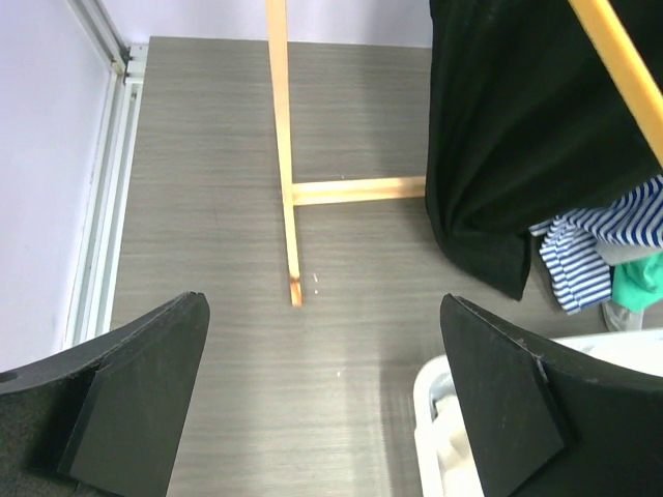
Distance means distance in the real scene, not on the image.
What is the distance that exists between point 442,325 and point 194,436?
0.402 meters

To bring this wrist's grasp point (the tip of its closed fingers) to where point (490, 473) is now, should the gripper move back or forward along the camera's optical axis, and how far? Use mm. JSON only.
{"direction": "back", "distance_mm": 45}

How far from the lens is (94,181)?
553mm

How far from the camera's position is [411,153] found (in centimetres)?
57.4

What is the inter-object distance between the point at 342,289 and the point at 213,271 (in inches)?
6.34

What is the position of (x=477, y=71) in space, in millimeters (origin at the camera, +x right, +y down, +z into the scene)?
(131, -162, 365)

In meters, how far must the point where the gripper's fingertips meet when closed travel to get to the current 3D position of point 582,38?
0.291

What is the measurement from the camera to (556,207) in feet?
1.342

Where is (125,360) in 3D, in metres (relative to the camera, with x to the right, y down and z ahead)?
(-0.045, 0.024, 0.088)

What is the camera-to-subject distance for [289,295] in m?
0.503

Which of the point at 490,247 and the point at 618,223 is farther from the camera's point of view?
the point at 490,247

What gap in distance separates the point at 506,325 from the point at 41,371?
4.21 inches

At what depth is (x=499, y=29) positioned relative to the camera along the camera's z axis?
1.089 feet

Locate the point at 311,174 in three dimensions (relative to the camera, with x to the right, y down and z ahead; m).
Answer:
(-0.029, -0.104, 0.553)

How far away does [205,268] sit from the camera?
1.655ft

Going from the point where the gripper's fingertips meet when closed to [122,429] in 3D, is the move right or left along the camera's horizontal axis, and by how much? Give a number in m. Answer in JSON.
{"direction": "left", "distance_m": 0.042}

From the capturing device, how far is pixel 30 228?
1.450 ft

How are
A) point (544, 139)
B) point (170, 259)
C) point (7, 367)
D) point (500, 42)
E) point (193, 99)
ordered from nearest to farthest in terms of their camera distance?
point (500, 42), point (544, 139), point (7, 367), point (170, 259), point (193, 99)

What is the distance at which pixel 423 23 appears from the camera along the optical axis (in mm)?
590

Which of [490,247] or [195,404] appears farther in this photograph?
[490,247]

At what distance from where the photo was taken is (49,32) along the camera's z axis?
0.468 m

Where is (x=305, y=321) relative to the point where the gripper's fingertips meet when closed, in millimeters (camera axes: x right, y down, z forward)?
(-30, 68, 346)

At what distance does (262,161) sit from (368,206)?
0.513 feet

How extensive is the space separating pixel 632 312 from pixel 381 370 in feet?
1.103

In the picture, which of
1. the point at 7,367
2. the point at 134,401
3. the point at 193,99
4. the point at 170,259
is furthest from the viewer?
the point at 193,99

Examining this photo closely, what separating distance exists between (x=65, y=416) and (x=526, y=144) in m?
0.415

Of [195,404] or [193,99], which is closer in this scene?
[195,404]
